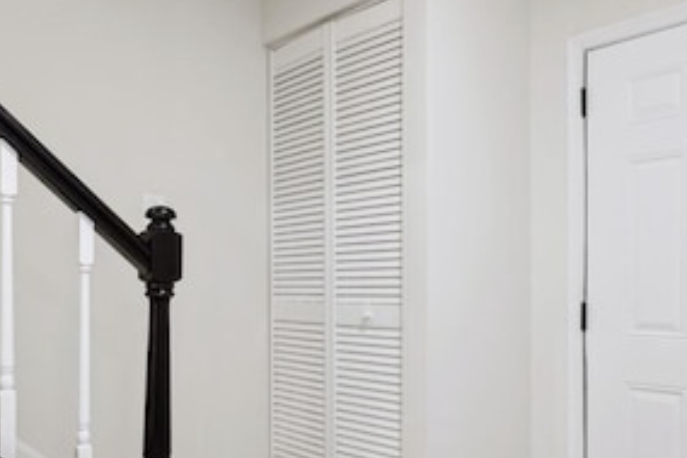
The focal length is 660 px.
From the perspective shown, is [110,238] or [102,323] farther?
[102,323]

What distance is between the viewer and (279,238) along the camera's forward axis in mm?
3100

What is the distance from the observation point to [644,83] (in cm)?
231

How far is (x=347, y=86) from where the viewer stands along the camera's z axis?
2741 mm

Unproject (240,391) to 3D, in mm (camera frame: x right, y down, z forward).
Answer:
(-445, 740, 3017)

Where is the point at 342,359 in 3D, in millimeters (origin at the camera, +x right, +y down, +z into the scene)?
(8, 537, 2674)

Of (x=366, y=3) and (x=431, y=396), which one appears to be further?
(x=366, y=3)

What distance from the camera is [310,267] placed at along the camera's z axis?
2895 millimetres

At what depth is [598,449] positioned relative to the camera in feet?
7.69

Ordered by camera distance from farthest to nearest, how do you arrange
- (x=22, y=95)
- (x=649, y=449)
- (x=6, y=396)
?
(x=22, y=95) > (x=649, y=449) > (x=6, y=396)

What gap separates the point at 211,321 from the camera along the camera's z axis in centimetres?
295

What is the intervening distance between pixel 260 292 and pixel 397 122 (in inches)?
43.4

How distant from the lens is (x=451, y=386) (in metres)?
2.31

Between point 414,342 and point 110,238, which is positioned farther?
point 414,342

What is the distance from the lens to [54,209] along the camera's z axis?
2617mm

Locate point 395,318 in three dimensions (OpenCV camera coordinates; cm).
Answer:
(20, 34, 243)

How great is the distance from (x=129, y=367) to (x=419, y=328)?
122 centimetres

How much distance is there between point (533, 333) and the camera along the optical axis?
261 cm

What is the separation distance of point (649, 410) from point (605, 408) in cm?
17

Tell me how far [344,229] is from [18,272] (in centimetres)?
118

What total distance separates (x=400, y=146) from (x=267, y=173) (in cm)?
91

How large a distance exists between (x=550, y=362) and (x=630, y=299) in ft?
1.41

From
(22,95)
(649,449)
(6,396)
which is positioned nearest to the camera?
(6,396)
